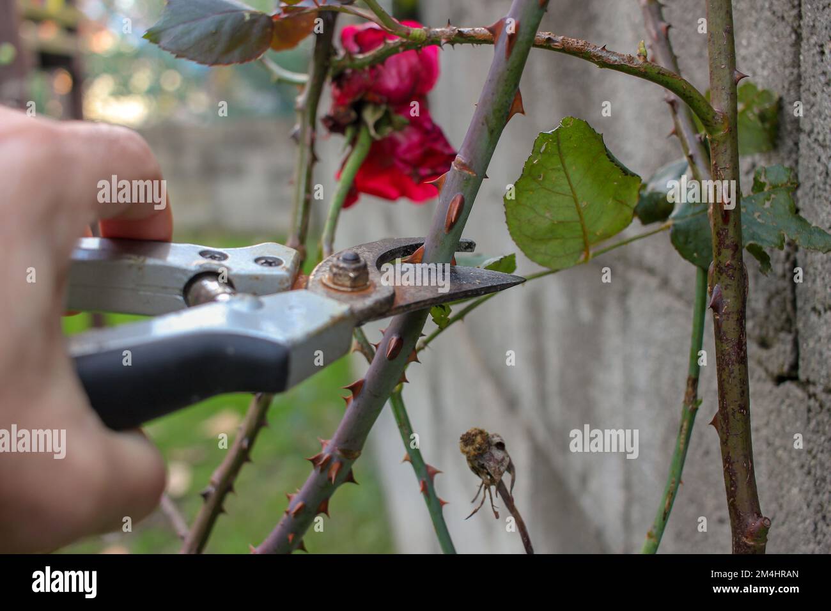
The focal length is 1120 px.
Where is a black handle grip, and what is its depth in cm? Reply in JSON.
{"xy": [178, 374], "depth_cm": 30.1}
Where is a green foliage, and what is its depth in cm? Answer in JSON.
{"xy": [569, 197], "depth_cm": 38.4}
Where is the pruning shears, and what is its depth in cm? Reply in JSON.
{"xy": [232, 317], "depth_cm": 31.0}
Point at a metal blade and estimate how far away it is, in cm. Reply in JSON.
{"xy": [401, 279], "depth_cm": 35.1}
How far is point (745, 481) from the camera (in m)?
0.342
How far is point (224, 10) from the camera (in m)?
0.413
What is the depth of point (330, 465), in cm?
37.7
